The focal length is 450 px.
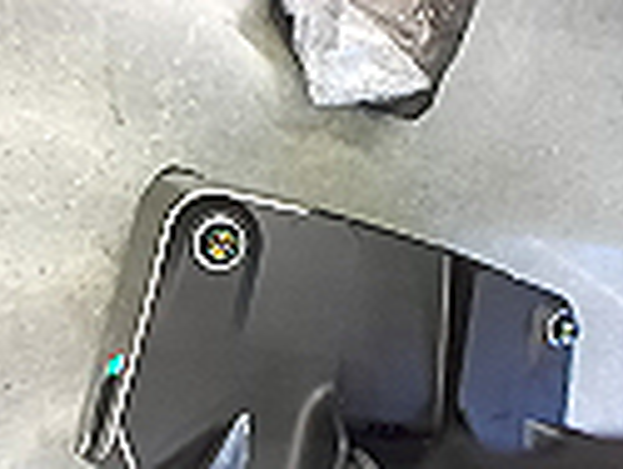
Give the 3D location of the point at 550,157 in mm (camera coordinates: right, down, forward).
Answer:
(578, -187, 1096)

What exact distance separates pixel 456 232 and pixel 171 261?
0.70 meters

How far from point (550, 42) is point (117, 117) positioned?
3.182 ft

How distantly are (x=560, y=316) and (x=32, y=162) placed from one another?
823mm

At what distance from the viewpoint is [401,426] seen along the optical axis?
23.84 inches

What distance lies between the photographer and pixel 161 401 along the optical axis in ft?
1.48

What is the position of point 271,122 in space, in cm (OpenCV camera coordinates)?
(-6.9, -19.5, 78.3)

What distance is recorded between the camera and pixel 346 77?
2.265 ft

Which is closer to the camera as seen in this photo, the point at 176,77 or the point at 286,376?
the point at 286,376

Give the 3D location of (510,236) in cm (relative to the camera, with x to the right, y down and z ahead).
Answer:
(46.8, 0.6, 106.5)

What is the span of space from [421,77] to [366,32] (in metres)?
0.11

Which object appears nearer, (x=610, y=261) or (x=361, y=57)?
(x=361, y=57)

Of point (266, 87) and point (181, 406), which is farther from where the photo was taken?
point (266, 87)

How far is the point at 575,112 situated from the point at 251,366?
105.0cm

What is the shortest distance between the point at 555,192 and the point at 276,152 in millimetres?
736

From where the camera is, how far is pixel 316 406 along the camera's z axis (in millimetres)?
516

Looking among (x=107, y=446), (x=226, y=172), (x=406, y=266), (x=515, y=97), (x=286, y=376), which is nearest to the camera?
(x=107, y=446)

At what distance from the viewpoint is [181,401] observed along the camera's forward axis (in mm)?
458

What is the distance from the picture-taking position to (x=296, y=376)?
0.51 meters

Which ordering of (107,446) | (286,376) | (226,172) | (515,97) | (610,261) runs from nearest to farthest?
1. (107,446)
2. (286,376)
3. (226,172)
4. (515,97)
5. (610,261)

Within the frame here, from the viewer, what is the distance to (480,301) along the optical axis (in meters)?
0.65

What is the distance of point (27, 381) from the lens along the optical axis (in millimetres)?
678

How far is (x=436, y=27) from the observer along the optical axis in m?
0.68
